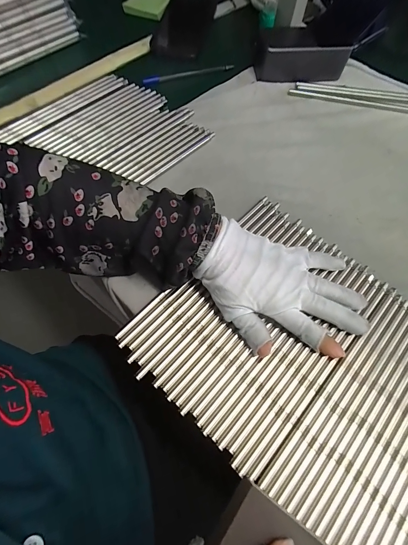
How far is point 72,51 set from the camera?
48.7 cm

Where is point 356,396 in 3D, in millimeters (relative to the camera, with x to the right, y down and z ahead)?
(133, 108, 255)

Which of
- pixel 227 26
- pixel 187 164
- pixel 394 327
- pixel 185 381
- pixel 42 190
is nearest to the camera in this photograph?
pixel 42 190

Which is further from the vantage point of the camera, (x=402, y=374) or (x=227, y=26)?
(x=227, y=26)

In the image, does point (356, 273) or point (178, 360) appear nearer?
point (178, 360)

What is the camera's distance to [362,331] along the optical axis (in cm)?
26.9

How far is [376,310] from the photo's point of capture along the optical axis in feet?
0.955

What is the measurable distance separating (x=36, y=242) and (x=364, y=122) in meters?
0.448

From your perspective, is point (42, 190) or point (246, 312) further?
point (246, 312)

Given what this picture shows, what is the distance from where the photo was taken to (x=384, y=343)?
0.912 ft

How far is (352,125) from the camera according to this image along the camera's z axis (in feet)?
1.352

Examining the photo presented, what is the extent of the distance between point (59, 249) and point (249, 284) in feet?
0.550

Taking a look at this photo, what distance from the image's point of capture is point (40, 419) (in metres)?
0.203

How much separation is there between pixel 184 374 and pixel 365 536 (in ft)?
0.573

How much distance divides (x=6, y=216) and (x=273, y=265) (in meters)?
0.222

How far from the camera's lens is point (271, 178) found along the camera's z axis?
0.369 m

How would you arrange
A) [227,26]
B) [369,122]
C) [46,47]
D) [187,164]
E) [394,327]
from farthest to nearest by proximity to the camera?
[227,26]
[46,47]
[369,122]
[187,164]
[394,327]

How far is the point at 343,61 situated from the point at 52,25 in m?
0.447

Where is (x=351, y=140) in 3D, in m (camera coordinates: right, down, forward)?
(0.201, -0.180, 0.399)

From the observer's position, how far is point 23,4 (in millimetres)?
414

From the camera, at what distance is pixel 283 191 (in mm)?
354

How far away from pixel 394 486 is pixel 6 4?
0.697m

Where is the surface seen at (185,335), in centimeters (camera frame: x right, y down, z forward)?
(-1.7, 5.9, 27.0)
